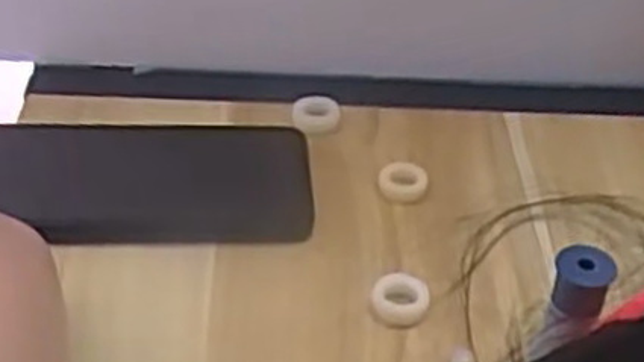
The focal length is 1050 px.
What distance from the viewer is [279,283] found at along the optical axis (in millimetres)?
439

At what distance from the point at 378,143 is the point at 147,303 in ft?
0.492

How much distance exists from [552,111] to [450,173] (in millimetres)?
83

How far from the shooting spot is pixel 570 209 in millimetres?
485

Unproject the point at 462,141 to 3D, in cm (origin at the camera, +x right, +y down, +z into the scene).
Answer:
(7.0, -2.0, 52.3)

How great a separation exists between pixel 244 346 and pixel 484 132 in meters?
0.186

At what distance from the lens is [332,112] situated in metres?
0.533

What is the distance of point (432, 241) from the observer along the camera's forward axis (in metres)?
0.464

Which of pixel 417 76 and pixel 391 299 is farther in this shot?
pixel 417 76

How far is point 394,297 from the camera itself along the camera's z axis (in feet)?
1.395

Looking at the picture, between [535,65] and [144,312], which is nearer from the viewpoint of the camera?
[144,312]

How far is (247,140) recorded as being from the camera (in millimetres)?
512

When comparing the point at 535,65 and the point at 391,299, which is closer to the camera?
the point at 391,299

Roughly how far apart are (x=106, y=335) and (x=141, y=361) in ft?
0.072

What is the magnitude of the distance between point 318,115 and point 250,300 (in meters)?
0.134

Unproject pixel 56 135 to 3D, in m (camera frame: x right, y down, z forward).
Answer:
(-0.125, -0.021, 0.502)

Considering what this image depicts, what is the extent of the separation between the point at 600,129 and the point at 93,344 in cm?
29.1

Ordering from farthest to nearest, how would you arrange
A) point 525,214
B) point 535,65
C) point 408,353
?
point 535,65 → point 525,214 → point 408,353

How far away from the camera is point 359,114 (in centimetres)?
53.6

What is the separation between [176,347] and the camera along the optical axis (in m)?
0.404

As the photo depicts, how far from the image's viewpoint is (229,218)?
0.474 m

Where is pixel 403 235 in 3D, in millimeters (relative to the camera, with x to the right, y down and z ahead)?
(36, 24, 468)

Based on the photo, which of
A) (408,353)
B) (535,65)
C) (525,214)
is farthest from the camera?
(535,65)
